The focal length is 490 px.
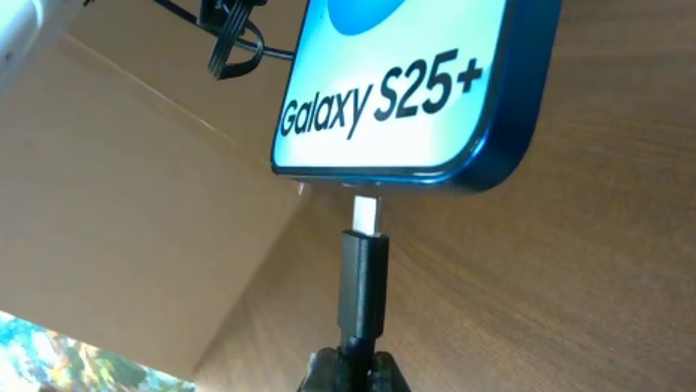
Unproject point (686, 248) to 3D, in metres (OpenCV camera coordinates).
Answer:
(0.218, 0.034, 0.305)

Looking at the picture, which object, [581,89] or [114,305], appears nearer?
[581,89]

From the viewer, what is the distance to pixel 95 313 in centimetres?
77.4

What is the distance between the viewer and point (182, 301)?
2.695 ft

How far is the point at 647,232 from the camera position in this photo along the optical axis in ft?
1.089

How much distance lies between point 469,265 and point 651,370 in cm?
18.6

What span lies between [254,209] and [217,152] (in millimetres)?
115

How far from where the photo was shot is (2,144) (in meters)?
0.685

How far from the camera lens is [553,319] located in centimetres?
35.5

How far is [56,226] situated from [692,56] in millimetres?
801

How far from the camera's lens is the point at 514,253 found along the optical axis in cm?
41.8

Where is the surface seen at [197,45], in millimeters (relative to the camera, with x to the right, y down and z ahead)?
(-227, -228, 746)

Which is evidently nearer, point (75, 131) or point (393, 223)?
point (393, 223)

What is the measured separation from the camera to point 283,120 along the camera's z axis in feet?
0.379

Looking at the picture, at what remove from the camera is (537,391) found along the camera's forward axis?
33.7cm

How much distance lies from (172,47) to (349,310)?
0.733 meters

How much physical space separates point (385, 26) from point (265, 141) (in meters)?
0.748

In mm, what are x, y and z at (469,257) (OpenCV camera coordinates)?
(116, 59, 460)

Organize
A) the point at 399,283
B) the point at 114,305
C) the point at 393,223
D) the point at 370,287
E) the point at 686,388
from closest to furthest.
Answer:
the point at 370,287 → the point at 686,388 → the point at 399,283 → the point at 393,223 → the point at 114,305

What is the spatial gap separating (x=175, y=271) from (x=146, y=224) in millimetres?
91

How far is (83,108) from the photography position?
709mm

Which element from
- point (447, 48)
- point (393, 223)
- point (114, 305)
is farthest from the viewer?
point (114, 305)

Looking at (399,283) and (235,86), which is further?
(235,86)
